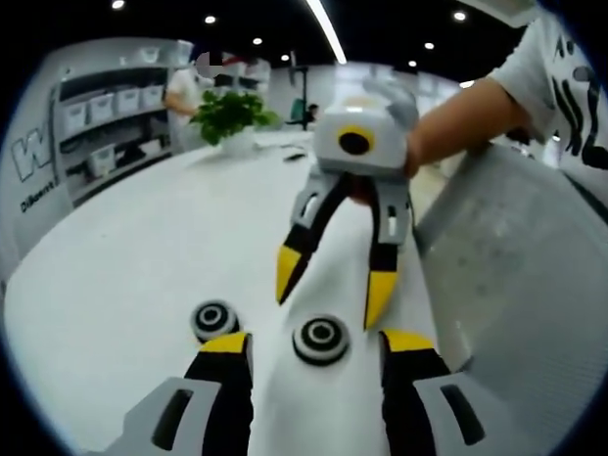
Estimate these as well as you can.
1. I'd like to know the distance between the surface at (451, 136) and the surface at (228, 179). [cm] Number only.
51.1
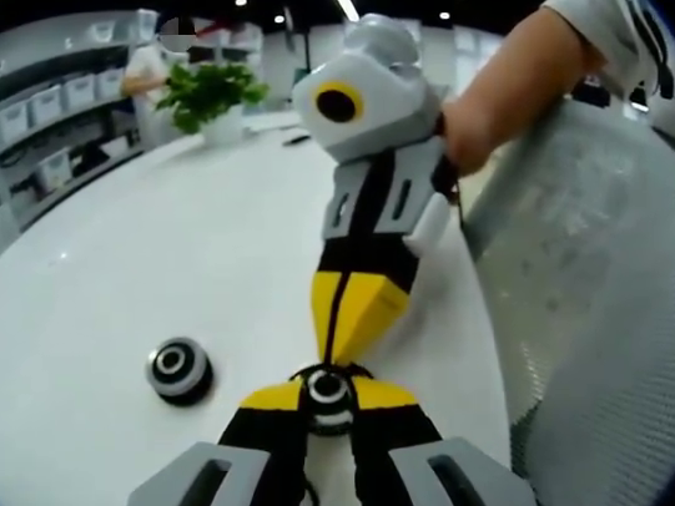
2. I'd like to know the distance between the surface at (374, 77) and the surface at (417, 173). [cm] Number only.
5.5
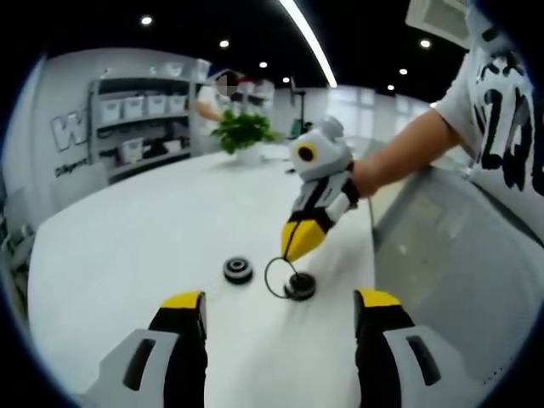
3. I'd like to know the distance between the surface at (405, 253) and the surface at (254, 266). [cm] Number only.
26.8
